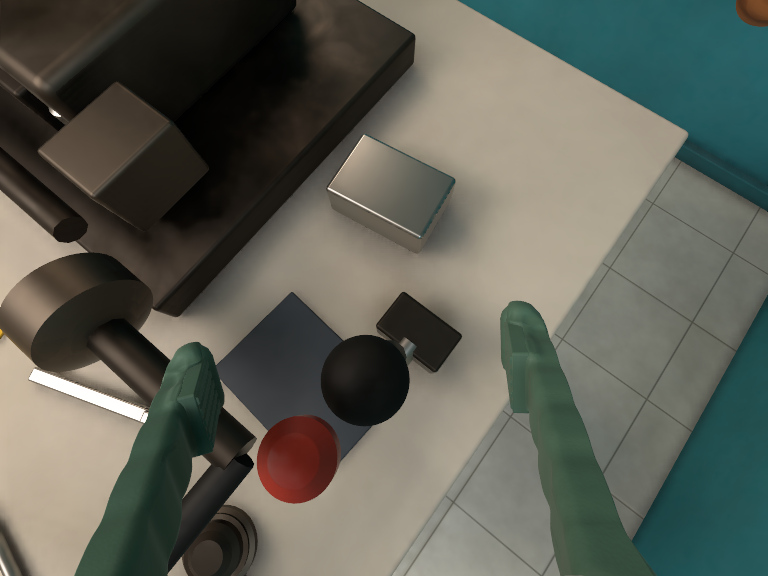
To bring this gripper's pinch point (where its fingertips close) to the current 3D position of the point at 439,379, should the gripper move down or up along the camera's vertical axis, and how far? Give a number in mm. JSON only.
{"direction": "down", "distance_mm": 77}

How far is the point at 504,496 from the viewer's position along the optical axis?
1.118 metres

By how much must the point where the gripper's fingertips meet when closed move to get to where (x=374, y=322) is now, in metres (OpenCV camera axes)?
(-0.001, 0.012, 0.292)

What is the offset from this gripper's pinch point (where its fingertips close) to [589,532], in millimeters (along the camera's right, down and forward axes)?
(49, 17, -102)

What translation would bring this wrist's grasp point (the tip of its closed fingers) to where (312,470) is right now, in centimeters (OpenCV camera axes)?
(-1.6, 4.0, -2.8)

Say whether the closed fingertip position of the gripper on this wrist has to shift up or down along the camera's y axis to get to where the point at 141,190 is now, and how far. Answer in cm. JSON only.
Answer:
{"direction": "up", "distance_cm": 12.3}

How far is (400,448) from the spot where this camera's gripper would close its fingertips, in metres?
0.297

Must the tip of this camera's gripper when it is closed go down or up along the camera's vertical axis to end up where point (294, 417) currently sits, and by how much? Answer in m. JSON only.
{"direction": "down", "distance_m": 0.023}

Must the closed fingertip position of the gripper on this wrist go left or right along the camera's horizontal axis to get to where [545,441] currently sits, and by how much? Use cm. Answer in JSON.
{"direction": "right", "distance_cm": 5.2}

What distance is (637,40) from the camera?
3.937 feet

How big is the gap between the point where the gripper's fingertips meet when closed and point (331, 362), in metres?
0.021

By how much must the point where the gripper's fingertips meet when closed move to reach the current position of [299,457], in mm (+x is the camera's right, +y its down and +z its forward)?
(-21, 35, -28)

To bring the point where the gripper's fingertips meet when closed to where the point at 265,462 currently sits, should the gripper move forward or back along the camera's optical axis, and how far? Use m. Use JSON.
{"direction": "back", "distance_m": 0.026}

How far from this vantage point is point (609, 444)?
1150mm

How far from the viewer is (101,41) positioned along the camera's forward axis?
1.186ft

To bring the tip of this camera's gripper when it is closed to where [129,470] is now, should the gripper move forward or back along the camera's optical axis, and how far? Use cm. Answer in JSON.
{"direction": "back", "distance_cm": 7.1}

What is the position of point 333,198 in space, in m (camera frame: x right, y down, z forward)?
(-0.061, -0.108, 0.464)

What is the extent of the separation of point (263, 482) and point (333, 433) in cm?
3.2

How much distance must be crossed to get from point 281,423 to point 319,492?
0.099 ft

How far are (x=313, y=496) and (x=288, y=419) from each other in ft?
0.100
